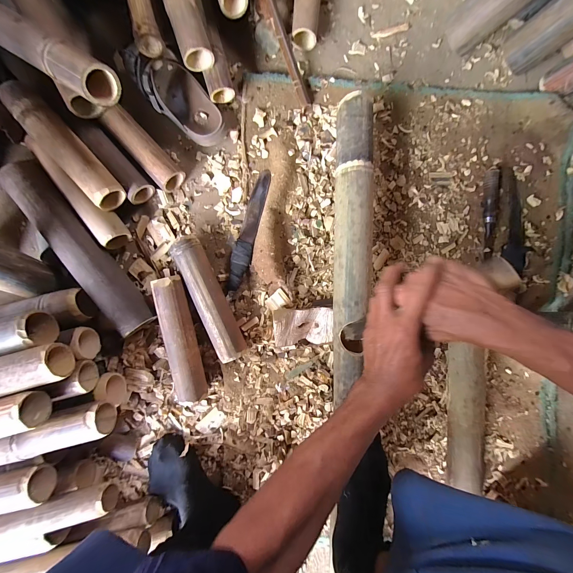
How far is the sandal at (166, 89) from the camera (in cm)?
49.4
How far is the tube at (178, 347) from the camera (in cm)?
50.3
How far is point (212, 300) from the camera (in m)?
0.478
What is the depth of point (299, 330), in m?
0.486
